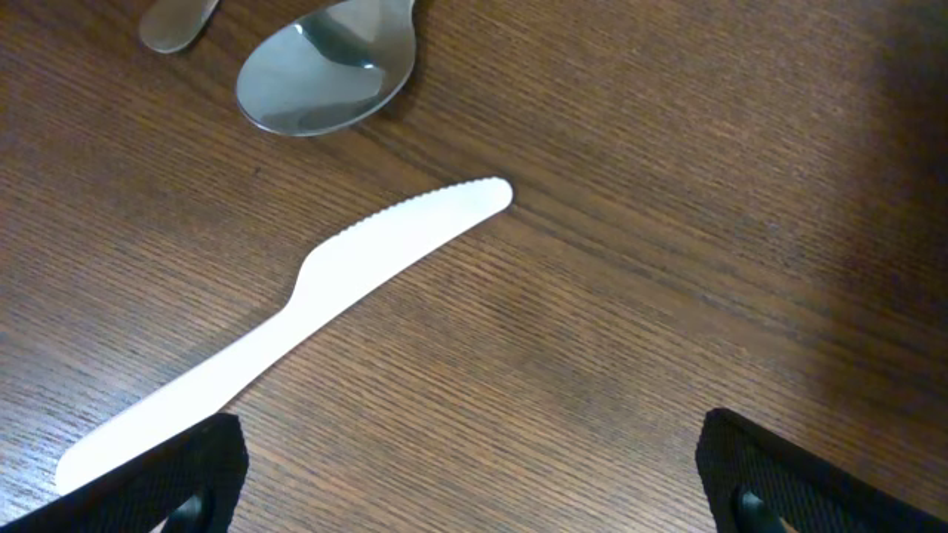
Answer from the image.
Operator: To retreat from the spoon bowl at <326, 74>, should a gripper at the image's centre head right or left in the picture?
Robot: Right.
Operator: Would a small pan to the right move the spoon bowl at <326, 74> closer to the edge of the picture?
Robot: Yes.
